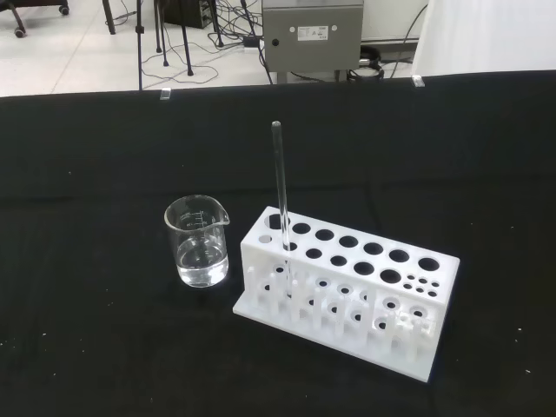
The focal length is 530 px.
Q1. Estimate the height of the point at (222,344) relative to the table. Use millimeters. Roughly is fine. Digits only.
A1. 0

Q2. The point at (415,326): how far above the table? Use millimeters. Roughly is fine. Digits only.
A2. 48

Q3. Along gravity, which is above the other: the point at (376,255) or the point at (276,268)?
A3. point at (376,255)

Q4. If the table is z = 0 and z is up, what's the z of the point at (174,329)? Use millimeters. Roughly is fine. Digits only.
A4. 0

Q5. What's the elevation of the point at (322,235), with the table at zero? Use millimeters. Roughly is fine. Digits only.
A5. 78

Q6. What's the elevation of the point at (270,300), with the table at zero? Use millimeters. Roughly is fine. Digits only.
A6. 29

